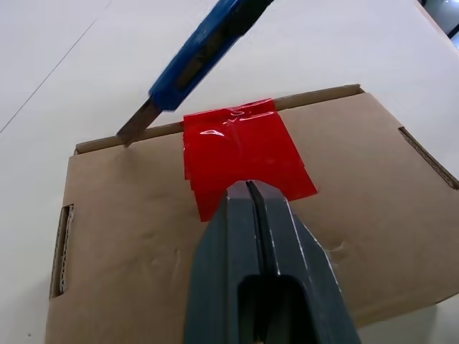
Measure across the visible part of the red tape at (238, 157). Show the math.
Actual size: about 4.9 cm
Opposite edges: (184, 170), (294, 144)
Size in pixels = sqrt((294 - 184)^2 + (170 - 144)^2) = 113 px
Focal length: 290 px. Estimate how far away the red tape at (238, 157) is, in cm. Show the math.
Distance = focal length * actual size / size in pixels = 290 * 4.9 / 113 = 12.6 cm
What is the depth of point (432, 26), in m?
0.29
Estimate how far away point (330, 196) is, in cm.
11.0
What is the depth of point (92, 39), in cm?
32.2
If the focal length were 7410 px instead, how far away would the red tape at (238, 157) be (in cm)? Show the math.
Distance = focal length * actual size / size in pixels = 7410 * 4.9 / 113 = 321.3 cm
